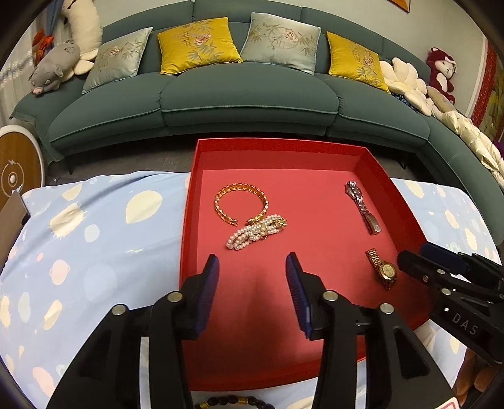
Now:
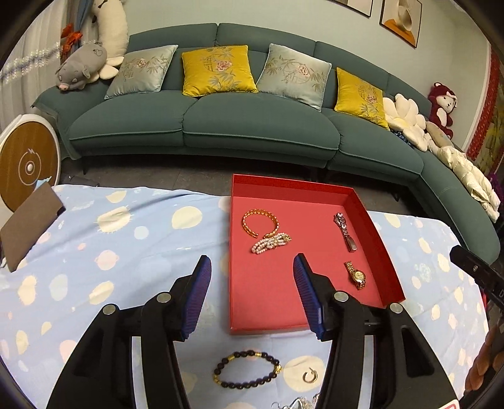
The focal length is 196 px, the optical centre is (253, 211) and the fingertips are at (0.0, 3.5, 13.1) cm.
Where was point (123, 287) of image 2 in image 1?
[73, 305]
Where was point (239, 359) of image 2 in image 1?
[218, 406]
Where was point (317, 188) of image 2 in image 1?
[319, 149]
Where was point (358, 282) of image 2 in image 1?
[387, 280]
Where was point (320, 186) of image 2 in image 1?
[322, 146]
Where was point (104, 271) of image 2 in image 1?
[57, 286]
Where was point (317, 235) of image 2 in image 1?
[325, 213]
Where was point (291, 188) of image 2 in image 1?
[283, 151]
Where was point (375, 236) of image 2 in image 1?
[403, 209]
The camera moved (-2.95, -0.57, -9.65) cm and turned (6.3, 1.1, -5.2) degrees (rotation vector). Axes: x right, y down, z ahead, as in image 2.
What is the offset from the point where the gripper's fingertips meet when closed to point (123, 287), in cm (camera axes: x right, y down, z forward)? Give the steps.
Same point in image 1: (73, 305)
Lens distortion: too large to triangulate
Depth ≈ 19.7 cm
Right of the camera ≈ -16.6 cm
Down from the camera ≈ 9.7 cm
Offset = (right, down, depth) - fingertips = (-16.6, 9.7, 19.7) - (0.0, 3.5, 13.1) = (-16.6, 6.2, 6.6) cm
Is that point where the fingertips would close? no
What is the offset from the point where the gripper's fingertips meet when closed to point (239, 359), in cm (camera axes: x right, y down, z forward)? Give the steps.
Same point in image 1: (218, 406)
Lens distortion: too large to triangulate
Depth ≈ 17.3 cm
Right of the camera ≈ -1.5 cm
Down from the camera ≈ 16.6 cm
Offset = (right, down, depth) - fingertips = (-1.5, 16.6, 17.3) - (0.0, 3.5, 13.1) = (-1.5, 13.1, 4.2) cm
Is that point where the fingertips would close? no
